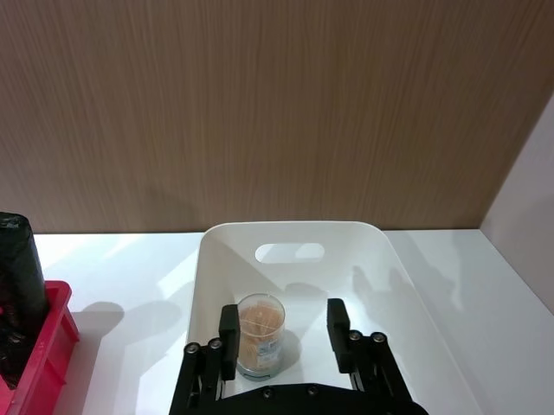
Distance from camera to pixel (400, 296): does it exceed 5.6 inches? Yes
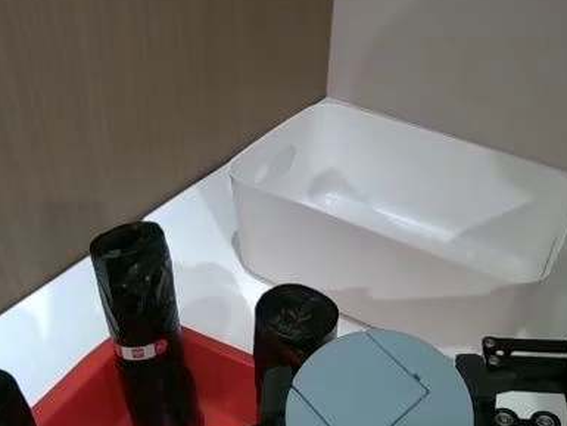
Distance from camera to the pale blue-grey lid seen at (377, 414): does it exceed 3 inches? Yes
